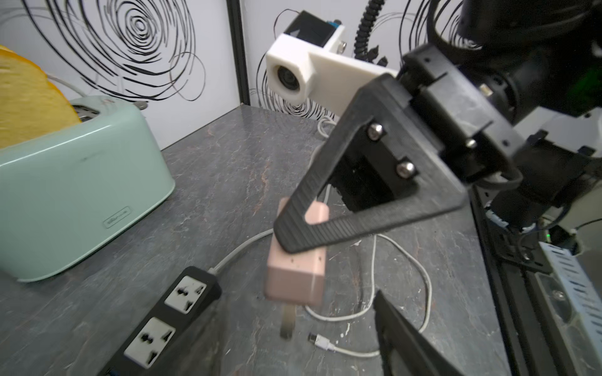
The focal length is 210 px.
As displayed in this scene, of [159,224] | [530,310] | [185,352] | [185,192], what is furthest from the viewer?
[185,192]

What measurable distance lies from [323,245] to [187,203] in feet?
1.268

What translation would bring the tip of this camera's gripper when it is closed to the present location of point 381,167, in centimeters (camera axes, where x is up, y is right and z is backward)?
(6.1, 4.0, -0.8)

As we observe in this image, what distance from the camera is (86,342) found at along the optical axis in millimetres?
240

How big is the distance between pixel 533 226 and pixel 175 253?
1.949 ft

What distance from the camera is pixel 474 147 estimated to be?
90 millimetres

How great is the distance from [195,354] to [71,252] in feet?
1.148

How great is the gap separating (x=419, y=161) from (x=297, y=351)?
0.241 meters

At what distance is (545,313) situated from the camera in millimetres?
272

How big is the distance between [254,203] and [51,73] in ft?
1.329

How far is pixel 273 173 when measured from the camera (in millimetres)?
482

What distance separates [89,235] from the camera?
295 millimetres

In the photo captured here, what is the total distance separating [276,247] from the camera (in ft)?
0.311

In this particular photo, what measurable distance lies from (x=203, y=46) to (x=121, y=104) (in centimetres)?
40.8

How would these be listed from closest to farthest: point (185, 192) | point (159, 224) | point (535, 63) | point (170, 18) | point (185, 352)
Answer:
point (185, 352) → point (535, 63) → point (159, 224) → point (185, 192) → point (170, 18)

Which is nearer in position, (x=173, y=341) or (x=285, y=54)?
(x=285, y=54)

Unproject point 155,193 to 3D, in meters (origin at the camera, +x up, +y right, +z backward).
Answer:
(-0.005, -0.252, -0.367)

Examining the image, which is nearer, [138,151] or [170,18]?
[138,151]

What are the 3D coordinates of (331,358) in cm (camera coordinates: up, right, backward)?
(-17.6, 3.6, -23.4)

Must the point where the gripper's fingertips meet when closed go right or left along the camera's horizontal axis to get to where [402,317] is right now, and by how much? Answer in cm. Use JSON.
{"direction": "right", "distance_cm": 3.8}

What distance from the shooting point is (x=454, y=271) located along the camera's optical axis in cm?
31.4

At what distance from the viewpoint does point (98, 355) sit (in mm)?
231

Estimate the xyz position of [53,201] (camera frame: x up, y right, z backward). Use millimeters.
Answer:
(-12, -295, -252)

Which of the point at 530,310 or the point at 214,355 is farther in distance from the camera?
the point at 530,310

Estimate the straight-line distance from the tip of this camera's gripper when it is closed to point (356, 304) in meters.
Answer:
0.217

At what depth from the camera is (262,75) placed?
76.5 centimetres

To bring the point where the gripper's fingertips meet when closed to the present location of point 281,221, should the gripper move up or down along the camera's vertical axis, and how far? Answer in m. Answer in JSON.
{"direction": "up", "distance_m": 0.037}
